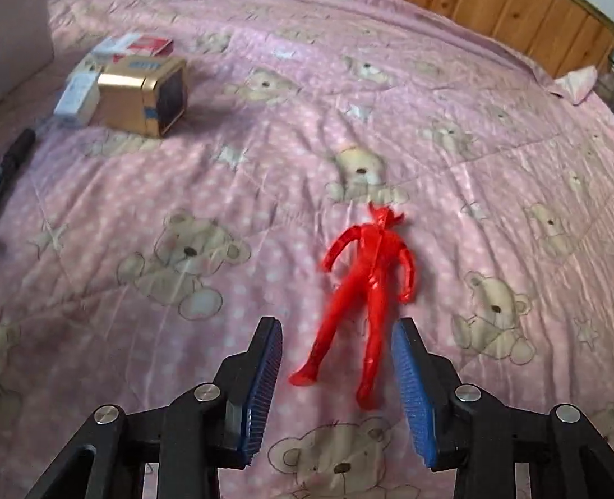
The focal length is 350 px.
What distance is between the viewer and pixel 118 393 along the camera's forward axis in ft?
0.411

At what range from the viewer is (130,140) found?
0.723 ft

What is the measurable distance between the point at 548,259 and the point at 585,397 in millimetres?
114

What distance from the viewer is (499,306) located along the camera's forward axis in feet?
0.615

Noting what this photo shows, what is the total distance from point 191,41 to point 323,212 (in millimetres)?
291

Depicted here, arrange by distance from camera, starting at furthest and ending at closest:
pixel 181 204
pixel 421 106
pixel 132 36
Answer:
pixel 421 106
pixel 132 36
pixel 181 204

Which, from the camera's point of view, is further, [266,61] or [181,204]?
[266,61]

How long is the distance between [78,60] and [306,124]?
28.7 centimetres

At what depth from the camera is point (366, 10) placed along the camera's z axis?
1.640ft

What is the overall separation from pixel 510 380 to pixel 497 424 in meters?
0.124

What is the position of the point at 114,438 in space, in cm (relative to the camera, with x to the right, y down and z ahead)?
(-4.4, 4.2, 6.0)

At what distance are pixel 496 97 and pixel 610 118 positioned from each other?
0.322 metres

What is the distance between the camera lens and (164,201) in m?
0.192

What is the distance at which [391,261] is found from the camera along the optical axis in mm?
188

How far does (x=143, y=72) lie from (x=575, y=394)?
354 millimetres

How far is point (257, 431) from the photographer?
78 mm

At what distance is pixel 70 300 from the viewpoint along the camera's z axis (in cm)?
14.4

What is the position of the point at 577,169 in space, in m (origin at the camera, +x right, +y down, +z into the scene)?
(0.341, -0.099, 0.331)

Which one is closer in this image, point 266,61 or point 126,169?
point 126,169

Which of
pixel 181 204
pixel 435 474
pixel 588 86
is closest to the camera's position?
pixel 435 474

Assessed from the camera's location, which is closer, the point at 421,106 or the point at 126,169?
the point at 126,169

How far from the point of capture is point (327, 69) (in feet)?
1.085

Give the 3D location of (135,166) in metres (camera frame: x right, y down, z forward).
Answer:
(-0.114, -0.053, 0.204)
